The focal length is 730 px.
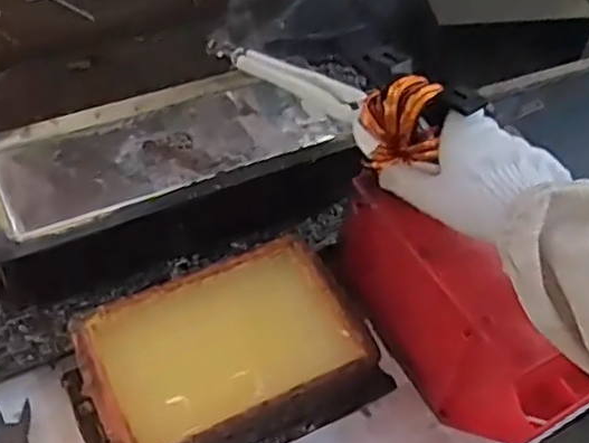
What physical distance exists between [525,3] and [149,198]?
1.918 ft

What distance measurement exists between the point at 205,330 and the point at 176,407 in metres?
0.074

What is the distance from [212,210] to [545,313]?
35.3 centimetres

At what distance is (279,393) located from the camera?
530 mm

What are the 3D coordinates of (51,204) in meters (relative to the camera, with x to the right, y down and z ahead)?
(-0.201, -0.015, 0.606)

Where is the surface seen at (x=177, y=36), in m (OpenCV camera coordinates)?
(-0.146, -0.230, 0.902)

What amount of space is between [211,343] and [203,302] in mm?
38

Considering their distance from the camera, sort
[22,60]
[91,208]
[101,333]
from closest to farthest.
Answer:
[101,333], [91,208], [22,60]

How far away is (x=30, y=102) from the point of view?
2.610 feet

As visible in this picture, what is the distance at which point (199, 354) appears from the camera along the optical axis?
1.809ft

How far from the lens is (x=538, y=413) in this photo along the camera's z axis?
533 mm

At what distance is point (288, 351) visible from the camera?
0.558 m

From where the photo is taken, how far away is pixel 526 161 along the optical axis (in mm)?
475

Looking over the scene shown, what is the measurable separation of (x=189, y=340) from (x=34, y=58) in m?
0.460

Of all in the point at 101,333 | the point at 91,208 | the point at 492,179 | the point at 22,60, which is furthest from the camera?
the point at 22,60

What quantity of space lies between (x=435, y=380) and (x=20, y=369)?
33.0cm

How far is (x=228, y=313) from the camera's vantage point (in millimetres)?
578

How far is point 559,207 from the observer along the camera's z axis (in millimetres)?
419

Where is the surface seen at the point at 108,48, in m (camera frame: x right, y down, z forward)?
(-0.224, -0.208, 0.875)

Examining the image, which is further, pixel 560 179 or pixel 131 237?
pixel 131 237

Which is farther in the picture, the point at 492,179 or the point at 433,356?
the point at 433,356

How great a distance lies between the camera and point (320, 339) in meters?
0.567
